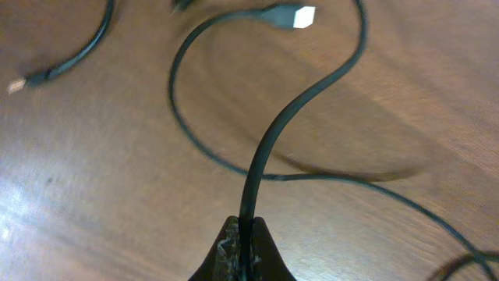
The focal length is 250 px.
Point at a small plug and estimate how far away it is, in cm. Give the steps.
Position in the image: (288, 16)
Edge pixels: (260, 14), (313, 17)
Span in pixels = sqrt((313 - 260)^2 + (17 - 14)^2) = 53 px
True span ≈ 4.8 cm
Distance from the camera = focal length * true span / span in pixels = 250 * 4.8 / 53 = 22.6 cm
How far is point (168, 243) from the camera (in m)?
0.246
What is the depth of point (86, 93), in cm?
23.0
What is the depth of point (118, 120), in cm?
23.4
